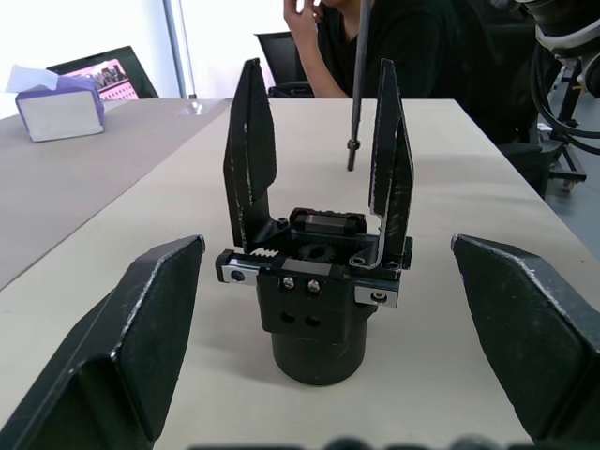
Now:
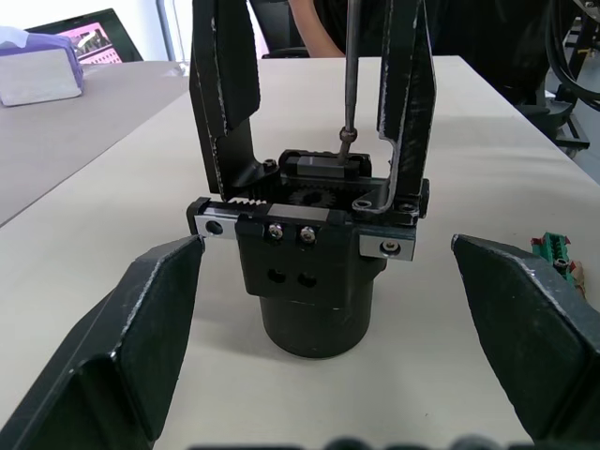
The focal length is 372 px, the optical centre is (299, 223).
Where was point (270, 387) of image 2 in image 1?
[279, 409]
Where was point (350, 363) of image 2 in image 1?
[347, 390]
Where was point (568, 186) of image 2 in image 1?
[545, 232]
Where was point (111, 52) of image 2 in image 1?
[127, 86]
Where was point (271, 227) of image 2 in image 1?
[285, 279]
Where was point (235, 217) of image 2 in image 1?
[255, 269]
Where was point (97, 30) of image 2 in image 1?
[115, 66]
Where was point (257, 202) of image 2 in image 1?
[271, 252]
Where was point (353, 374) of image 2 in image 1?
[350, 399]
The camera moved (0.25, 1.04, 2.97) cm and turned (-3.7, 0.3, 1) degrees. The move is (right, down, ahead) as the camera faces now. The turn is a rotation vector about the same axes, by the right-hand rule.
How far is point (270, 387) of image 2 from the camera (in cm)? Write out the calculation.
In image 1: (279, 409)
Lens distortion: small
With the camera's turn undone = (279, 409) rotated by (3.7, -0.3, -1) degrees = (281, 380)
Shift in x = 281 − 270 = 11 px
Pixels from centre = 281 − 299 = -18 px
Depth = (focal length × move right − pixels from centre × move ahead) ÷ shift = (372 × 0.25 − (-18) × 2.97) ÷ 11 = (93 − (-53.46)) ÷ 11 = 146.46 ÷ 11 = 13.3 cm
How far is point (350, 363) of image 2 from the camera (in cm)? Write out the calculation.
In image 1: (347, 390)
Lens distortion: small
With the camera's turn undone = (347, 390) rotated by (3.7, -0.3, -1) degrees = (346, 361)
Shift in x = 346 − 350 = -4 px, too small to triangulate
Estimated depth ≈ 14.3 cm
